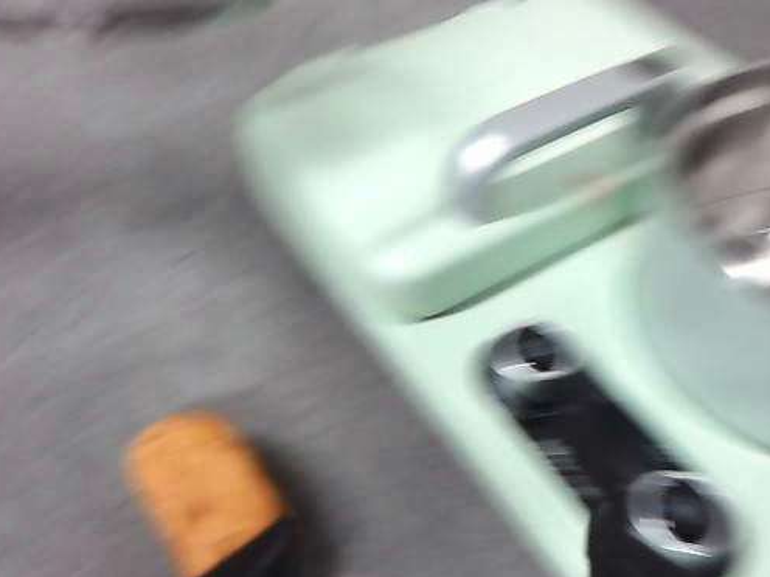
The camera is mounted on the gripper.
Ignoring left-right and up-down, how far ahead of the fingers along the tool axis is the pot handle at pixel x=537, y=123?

~0.216 metres

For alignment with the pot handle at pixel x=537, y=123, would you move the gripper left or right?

right

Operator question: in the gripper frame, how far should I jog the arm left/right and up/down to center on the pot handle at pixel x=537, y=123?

right by 0.041 metres, up by 0.062 metres

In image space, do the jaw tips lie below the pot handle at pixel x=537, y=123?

yes

